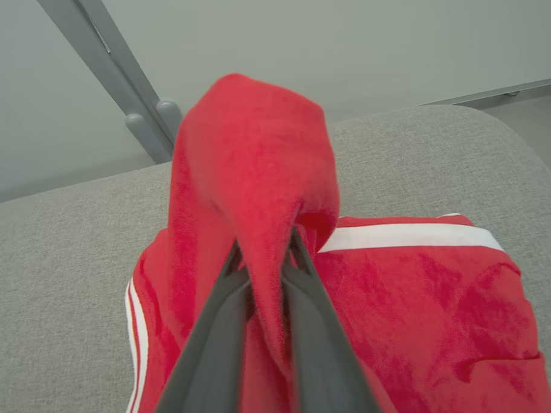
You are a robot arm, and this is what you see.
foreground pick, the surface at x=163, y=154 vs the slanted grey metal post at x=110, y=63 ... The slanted grey metal post at x=110, y=63.
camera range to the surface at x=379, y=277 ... 19 centimetres.
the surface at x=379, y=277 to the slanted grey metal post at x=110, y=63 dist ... 45 centimetres.
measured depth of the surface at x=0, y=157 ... 51 centimetres.
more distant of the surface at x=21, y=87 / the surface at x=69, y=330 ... The surface at x=21, y=87.
